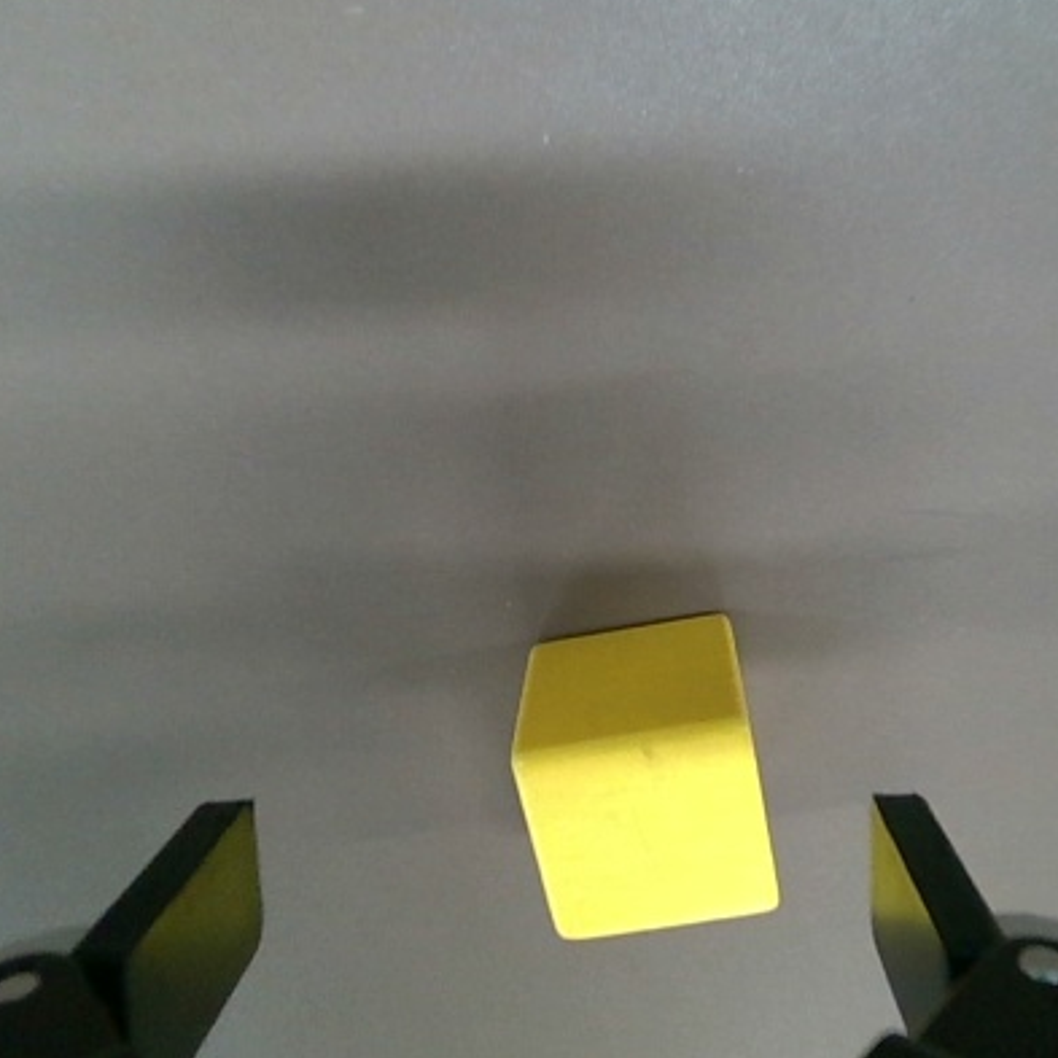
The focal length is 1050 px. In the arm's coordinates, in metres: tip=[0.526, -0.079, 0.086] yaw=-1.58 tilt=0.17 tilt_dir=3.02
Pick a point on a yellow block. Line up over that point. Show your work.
Yellow block: pixel (636, 768)
Going straight down, the gripper lands at: (592, 575)
Gap right in the picture ≈ 0.011 m
Gap up in the picture ≈ -0.021 m
Picture right, in the arm's axes = (cos(yaw), sin(yaw)) = (cos(-1.58), sin(-1.58)) = (-0.009, -1.000)
Picture up, in the arm's axes = (-sin(yaw), cos(yaw)) = (1.000, -0.009)
Move = gap right · picture right + gap up · picture up = 0.011 · (-0.009, -1.000) + (-0.021) · (1.000, -0.009) = (-0.021, -0.011) m
Goal = tip + move = (0.526, -0.079) + (-0.021, -0.011) = (0.505, -0.090) m
Length of the move = √((-0.021)² + (-0.011)²) = 0.024 m
Already lined up (within 0.02 m)? 0.024 ≥ 0.02, so no
